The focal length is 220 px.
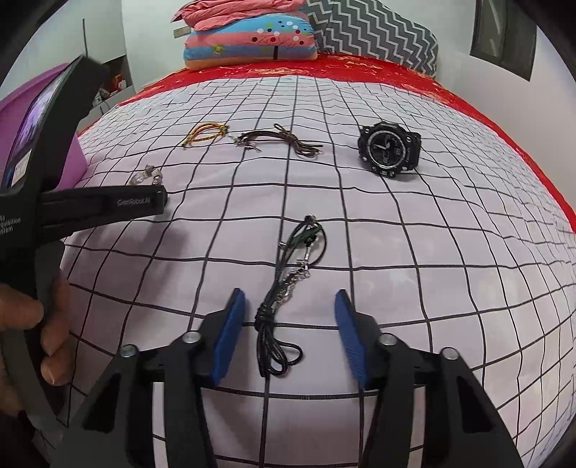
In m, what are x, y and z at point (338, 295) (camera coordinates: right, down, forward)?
(0.026, 0.026, 0.114)

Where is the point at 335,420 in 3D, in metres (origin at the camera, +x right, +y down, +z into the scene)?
(0.022, 0.085, 0.081)

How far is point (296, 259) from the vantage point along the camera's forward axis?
0.450ft

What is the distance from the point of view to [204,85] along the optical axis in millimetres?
452

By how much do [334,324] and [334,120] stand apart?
28.3 cm

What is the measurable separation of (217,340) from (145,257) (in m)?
0.103

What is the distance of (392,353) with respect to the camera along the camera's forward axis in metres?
0.067

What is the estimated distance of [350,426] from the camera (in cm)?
7.8

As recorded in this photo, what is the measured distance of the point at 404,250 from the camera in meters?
0.140

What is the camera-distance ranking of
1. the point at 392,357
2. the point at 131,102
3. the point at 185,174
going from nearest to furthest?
the point at 392,357, the point at 185,174, the point at 131,102

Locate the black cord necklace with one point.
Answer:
(288, 288)

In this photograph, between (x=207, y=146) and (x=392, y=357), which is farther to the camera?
(x=207, y=146)

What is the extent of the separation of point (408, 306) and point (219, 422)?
0.404ft

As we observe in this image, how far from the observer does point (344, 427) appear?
78 mm

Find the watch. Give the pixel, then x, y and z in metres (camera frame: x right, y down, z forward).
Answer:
[391,149], at (0.098, -0.092, 0.182)

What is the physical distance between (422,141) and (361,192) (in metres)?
0.195

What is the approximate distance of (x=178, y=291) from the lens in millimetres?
123

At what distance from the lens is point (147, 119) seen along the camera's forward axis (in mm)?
321

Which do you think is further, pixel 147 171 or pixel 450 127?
pixel 450 127
